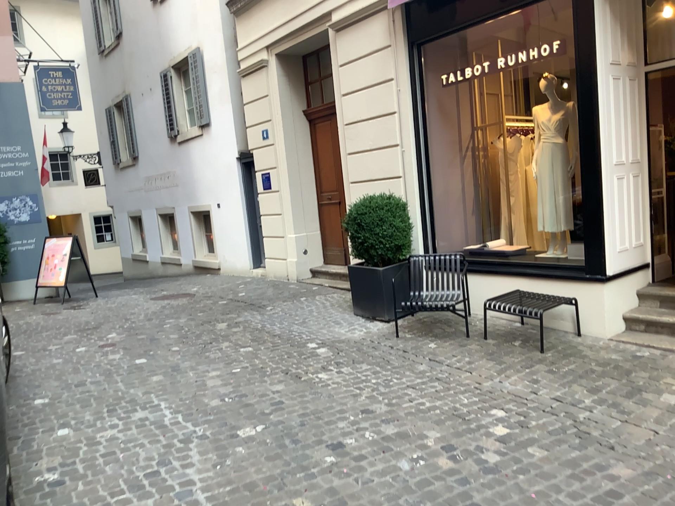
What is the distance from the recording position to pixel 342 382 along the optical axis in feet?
14.3

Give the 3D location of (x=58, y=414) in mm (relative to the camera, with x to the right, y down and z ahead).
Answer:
(-1880, 1103, 3844)

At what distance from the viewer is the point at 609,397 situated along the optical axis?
385 centimetres

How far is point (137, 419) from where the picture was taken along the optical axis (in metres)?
3.71

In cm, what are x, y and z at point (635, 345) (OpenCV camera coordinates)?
(254, 77, 469)

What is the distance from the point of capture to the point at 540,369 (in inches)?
175

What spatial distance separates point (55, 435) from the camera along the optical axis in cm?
348

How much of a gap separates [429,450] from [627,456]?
1.08 metres

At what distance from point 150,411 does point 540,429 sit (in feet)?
8.41

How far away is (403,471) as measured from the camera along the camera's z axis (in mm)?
2947

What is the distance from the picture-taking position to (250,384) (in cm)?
435

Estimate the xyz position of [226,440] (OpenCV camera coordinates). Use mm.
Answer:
(-633, 1128, 3377)

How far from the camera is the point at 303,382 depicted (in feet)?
14.4

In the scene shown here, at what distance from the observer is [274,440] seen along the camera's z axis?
3363 millimetres
